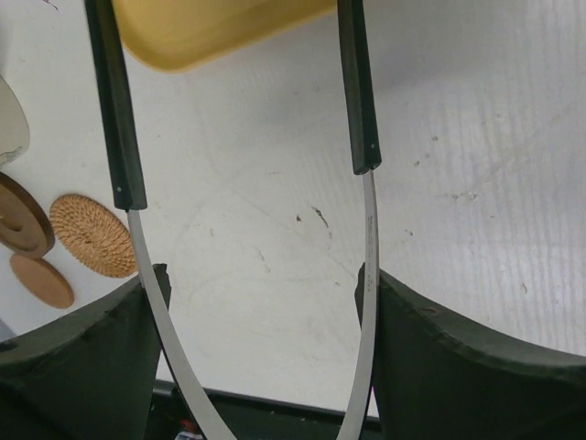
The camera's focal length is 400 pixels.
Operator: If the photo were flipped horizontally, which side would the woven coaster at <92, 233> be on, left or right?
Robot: right
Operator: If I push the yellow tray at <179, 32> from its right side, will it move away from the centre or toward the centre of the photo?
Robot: away from the centre
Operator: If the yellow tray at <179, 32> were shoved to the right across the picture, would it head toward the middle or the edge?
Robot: the middle
